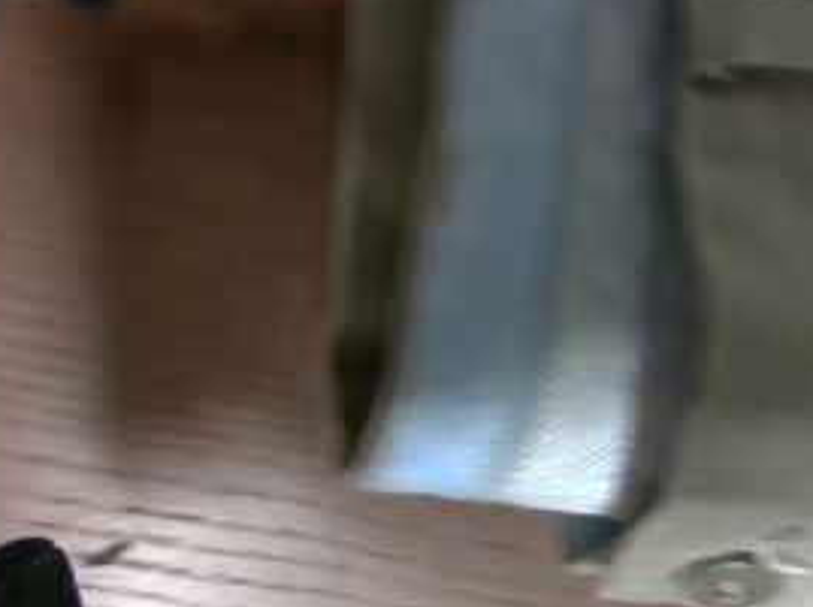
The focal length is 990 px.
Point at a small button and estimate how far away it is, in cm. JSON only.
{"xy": [729, 584], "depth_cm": 14.8}
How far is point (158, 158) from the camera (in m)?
0.158
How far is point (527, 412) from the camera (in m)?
0.136
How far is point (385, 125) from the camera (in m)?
0.164
